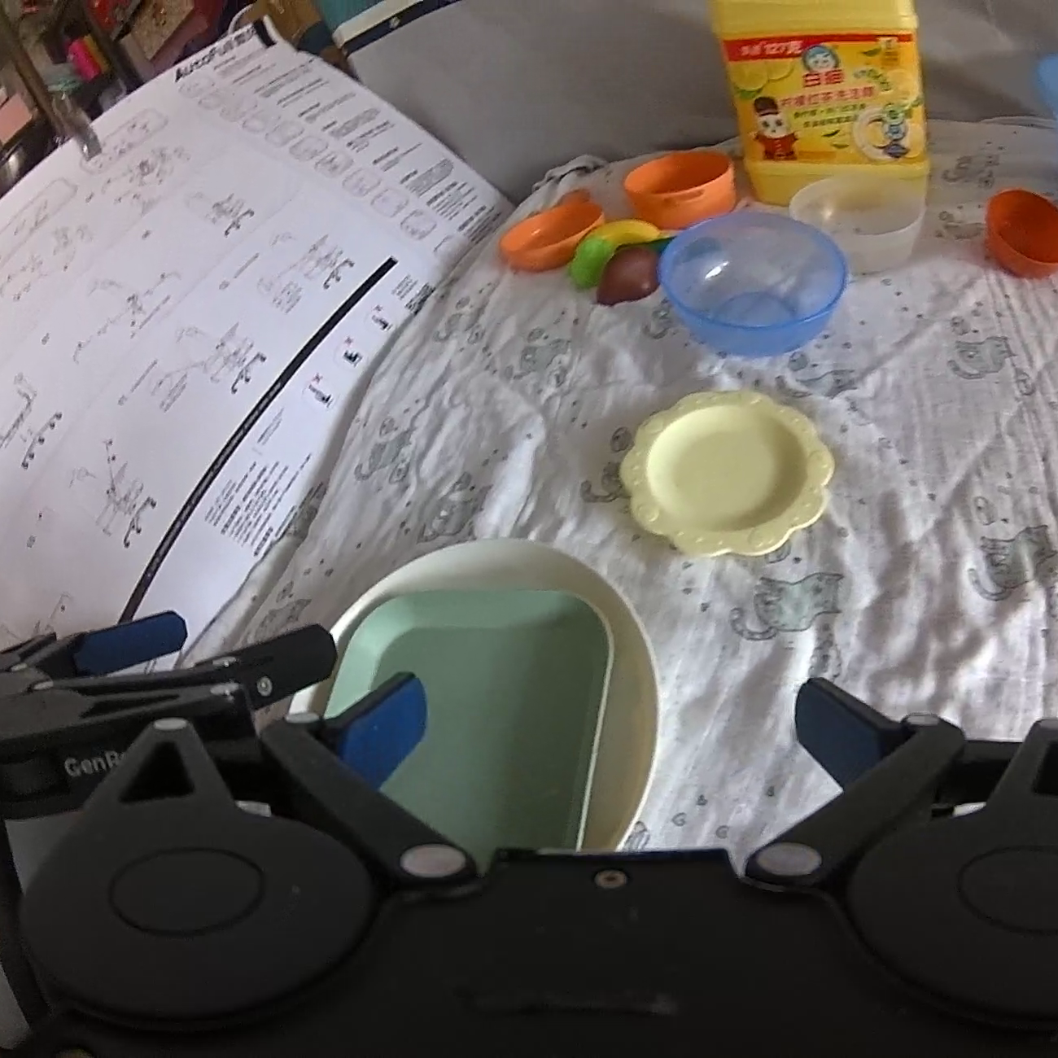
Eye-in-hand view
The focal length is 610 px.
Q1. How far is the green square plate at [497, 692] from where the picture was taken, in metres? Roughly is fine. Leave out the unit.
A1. 0.26

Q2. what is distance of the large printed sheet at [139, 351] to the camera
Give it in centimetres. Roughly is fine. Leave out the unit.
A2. 38

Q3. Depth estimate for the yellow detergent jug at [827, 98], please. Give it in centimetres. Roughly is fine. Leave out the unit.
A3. 33

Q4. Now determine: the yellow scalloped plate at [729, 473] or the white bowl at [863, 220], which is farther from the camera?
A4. white bowl

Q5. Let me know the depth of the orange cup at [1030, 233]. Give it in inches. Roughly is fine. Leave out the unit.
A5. 12

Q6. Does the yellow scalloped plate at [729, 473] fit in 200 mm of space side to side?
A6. yes

